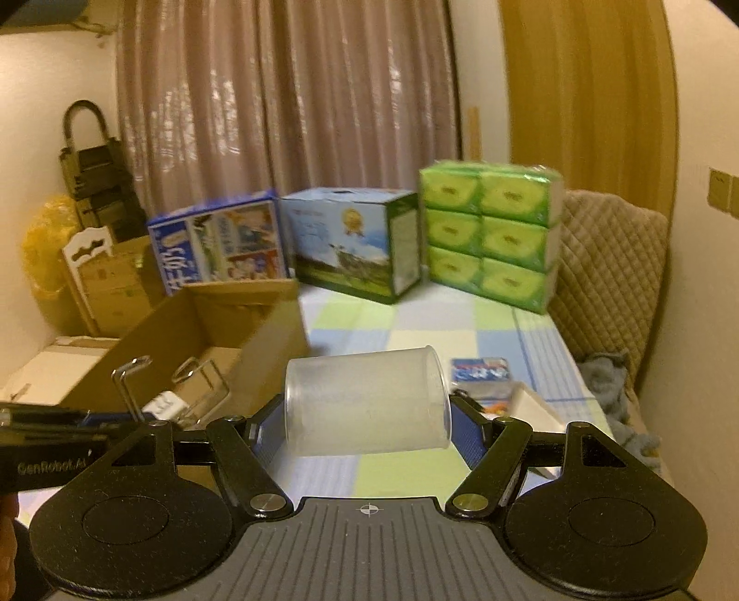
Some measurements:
I need to know which of the spot at (477,303) and the cardboard box at (194,342) is farther from the camera. Answer in JSON. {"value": "spot at (477,303)"}
I need to know which of the spot at (396,508) and the spot at (293,151) is farther from the camera. Answer in JSON. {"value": "spot at (293,151)"}
I need to know which of the spot at (600,107) and the spot at (525,417) is farther from the camera. Answer in JSON. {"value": "spot at (600,107)"}
